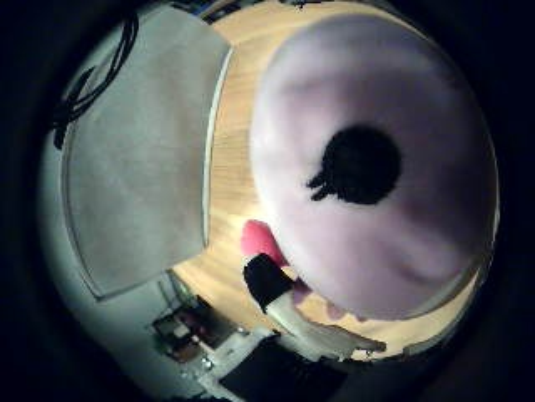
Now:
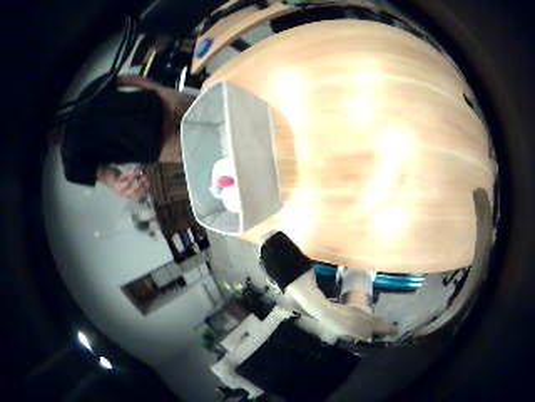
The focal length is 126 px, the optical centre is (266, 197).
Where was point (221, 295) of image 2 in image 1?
[176, 297]
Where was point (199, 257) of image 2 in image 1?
hidden
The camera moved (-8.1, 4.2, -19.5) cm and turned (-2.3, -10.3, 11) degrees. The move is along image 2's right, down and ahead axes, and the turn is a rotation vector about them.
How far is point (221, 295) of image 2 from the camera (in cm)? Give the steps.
In image 1: (176, 297)
Lens distortion: too large to triangulate
Estimated depth ≈ 298.6 cm
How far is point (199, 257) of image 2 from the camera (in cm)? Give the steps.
In image 1: hidden, so can't triangulate
Estimated depth ≈ 249.0 cm
